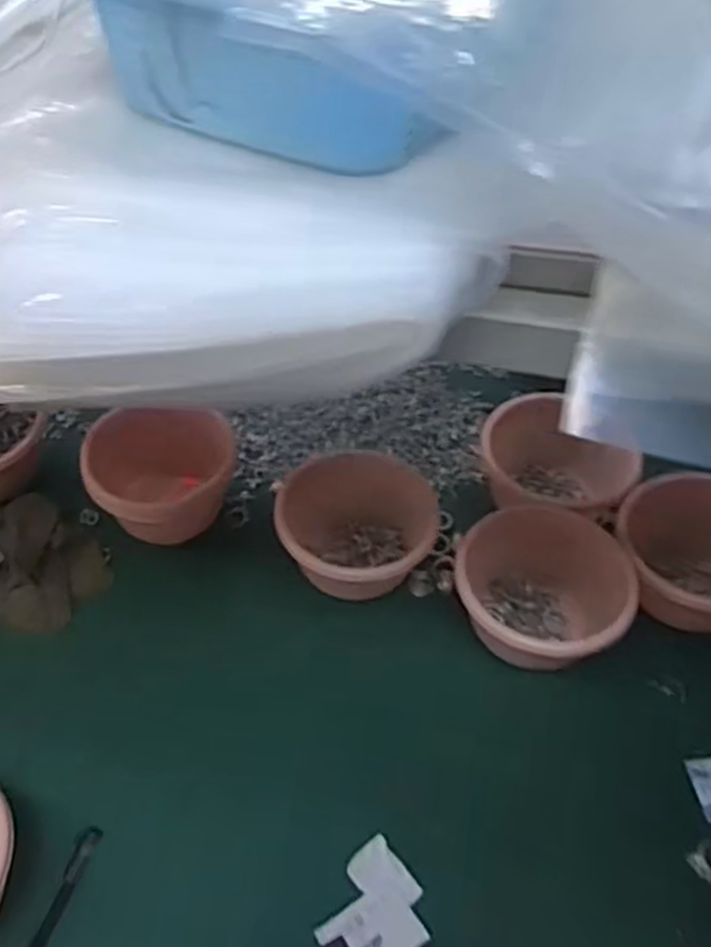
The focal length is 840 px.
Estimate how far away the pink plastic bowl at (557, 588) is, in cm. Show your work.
Endpoints: (455, 588), (638, 588)
True size ≈ 16.7 cm
Apparent size = 638 - 455 = 183 px
Distance from the camera = focal length · true size / apparent size = 840 · 16.7 / 183 = 76.7 cm
